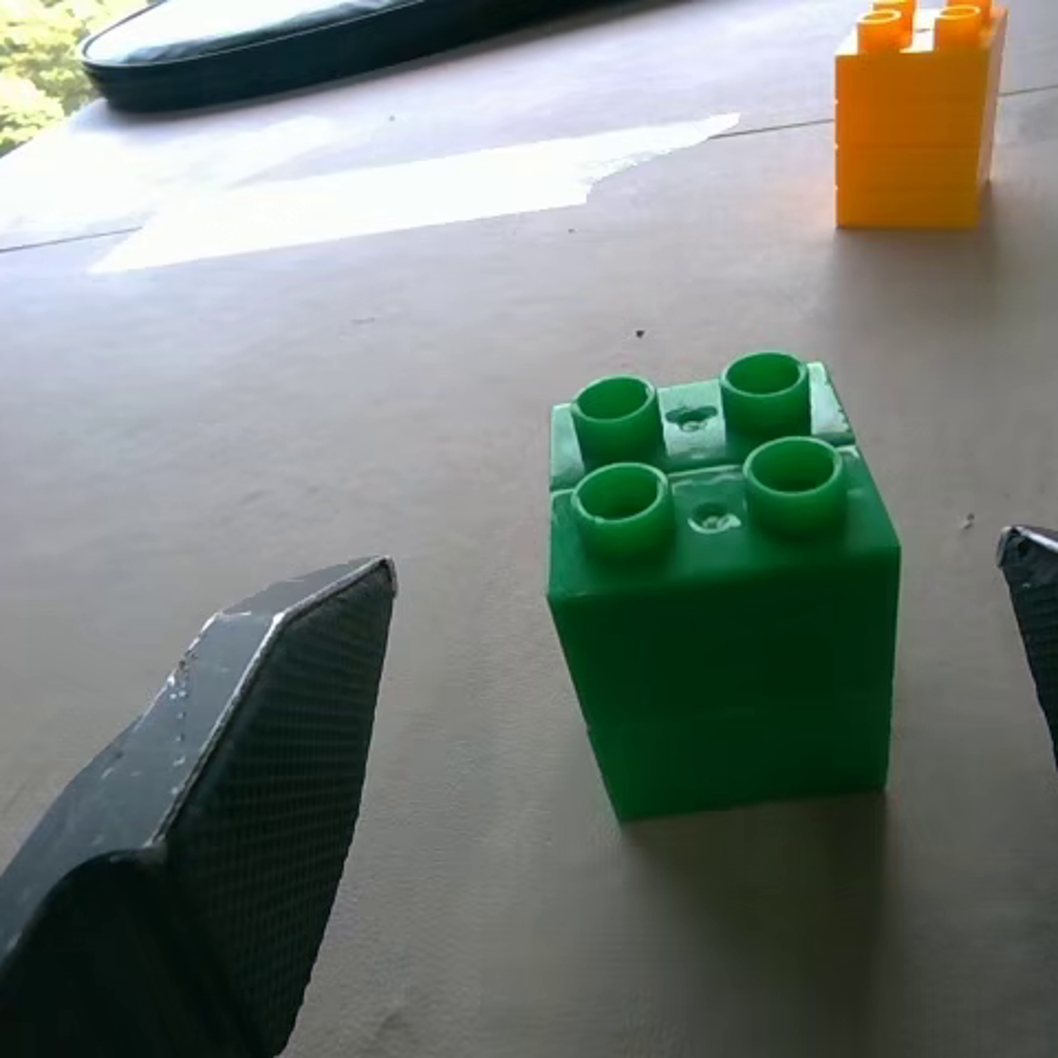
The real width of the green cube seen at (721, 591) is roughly 3.6cm.
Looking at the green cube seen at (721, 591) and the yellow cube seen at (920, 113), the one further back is the yellow cube.
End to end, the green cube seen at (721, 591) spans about 5.3cm.
